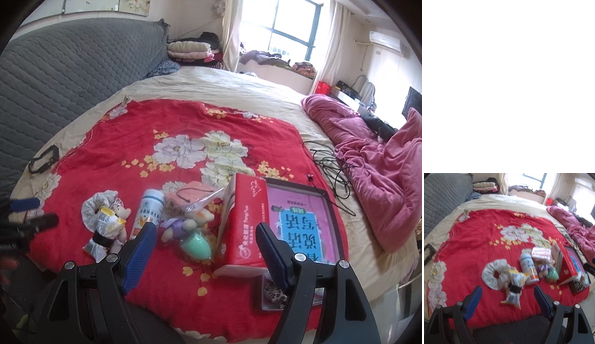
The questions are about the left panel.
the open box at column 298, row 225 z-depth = 34 cm
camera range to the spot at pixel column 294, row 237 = 32 cm
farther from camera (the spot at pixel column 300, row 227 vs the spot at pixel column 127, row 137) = the spot at pixel column 127, row 137
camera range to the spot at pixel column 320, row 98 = 77 cm
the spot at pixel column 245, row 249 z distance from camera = 21 cm
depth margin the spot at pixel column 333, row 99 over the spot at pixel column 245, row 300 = 55 cm
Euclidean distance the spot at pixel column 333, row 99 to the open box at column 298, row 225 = 104 cm
